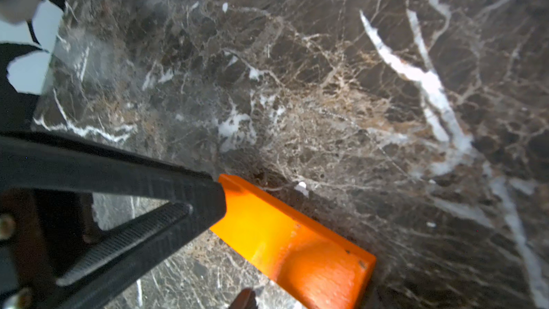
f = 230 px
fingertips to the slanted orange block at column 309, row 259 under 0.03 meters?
yes
